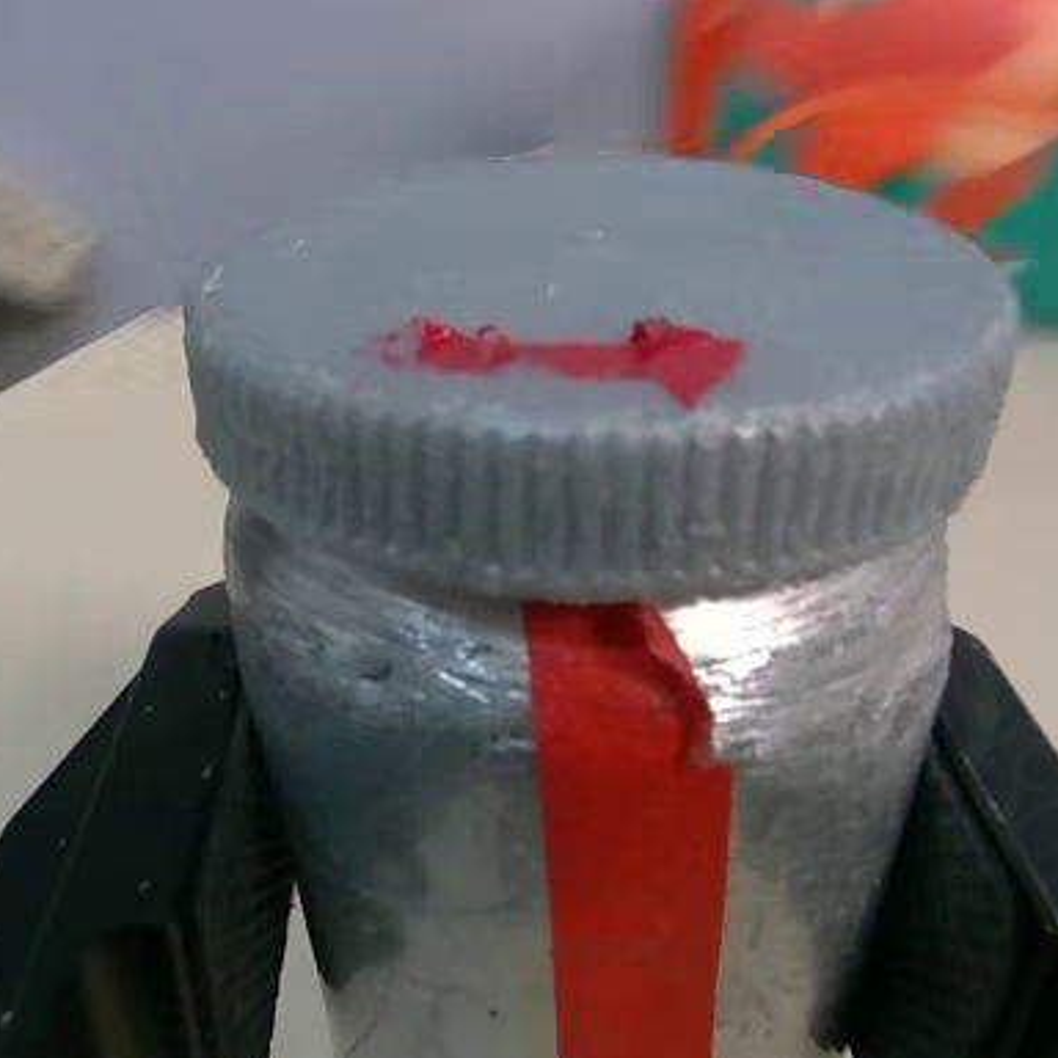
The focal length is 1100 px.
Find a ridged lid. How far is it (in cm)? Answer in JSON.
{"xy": [469, 497], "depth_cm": 5.3}
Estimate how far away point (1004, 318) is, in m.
0.061
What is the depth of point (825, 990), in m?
0.069
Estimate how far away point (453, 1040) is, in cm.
6.9
